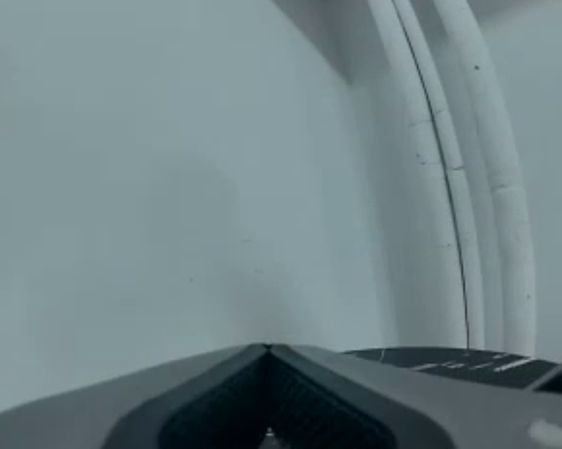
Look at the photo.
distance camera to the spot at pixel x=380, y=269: 106.1 centimeters
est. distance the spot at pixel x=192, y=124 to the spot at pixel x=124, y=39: 24.6 centimeters
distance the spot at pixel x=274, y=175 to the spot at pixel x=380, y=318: 67.6 centimeters
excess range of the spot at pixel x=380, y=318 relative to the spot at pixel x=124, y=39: 53.4 centimeters
